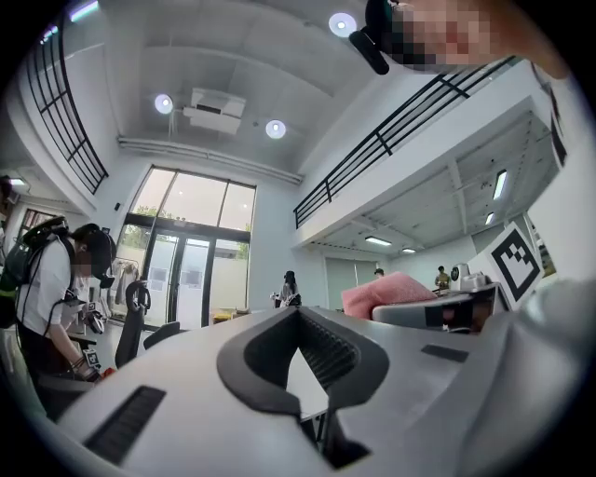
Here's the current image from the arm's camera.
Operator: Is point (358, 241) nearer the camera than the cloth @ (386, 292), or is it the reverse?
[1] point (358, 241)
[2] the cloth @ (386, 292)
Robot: [2] the cloth @ (386, 292)
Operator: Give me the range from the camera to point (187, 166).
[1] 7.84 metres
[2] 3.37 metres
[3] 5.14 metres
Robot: [2] 3.37 metres
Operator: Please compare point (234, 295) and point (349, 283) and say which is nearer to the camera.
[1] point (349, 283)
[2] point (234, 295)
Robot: [2] point (234, 295)
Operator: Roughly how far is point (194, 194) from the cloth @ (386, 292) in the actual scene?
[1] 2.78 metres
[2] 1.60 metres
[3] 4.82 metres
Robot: [3] 4.82 metres
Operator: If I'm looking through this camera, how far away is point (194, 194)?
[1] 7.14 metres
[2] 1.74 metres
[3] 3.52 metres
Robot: [3] 3.52 metres
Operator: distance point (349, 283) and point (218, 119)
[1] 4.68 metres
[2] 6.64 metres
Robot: [2] 6.64 metres
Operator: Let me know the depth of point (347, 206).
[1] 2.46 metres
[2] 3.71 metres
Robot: [1] 2.46 metres
